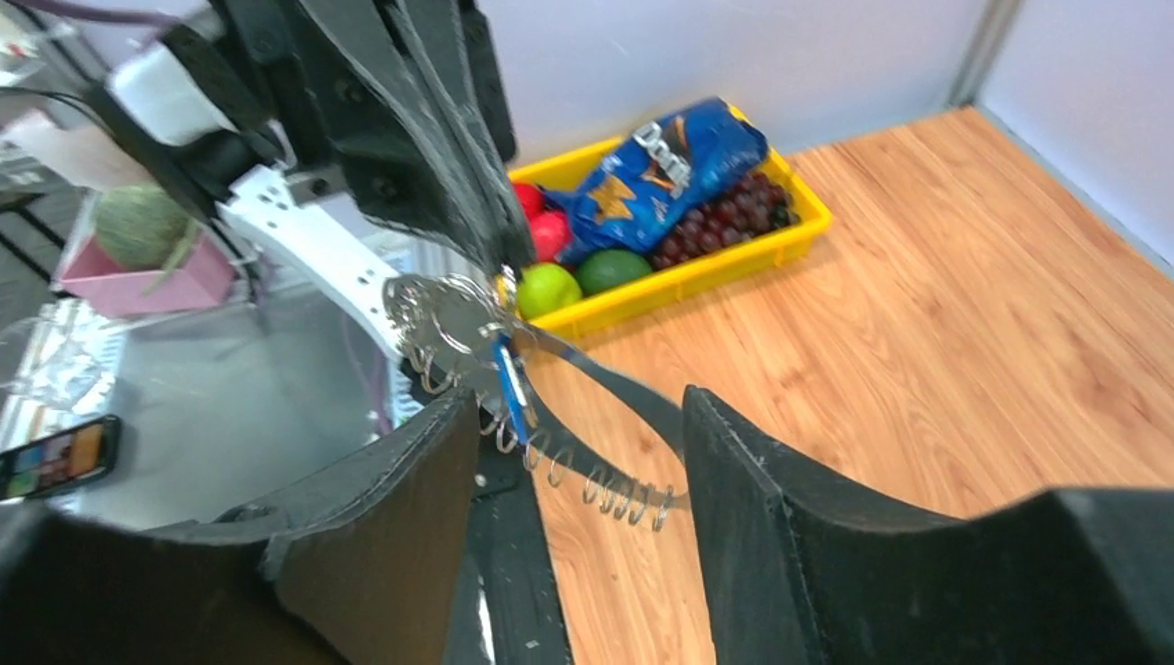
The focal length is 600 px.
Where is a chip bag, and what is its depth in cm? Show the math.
Location: (691, 153)
Endpoints: (572, 240), (743, 121)
Apparent size = √((743 − 572)² + (240 − 121)²) = 208 px
Real size ≈ 22.7 cm
Distance = focal length × real size / apparent size = 600 × 22.7 / 208 = 65.5 cm
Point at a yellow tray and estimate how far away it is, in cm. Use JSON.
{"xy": [560, 172], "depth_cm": 77.6}
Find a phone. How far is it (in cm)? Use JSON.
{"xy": [58, 463], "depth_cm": 63.5}
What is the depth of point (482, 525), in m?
0.555
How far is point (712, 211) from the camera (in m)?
0.642
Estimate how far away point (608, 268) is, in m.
0.645
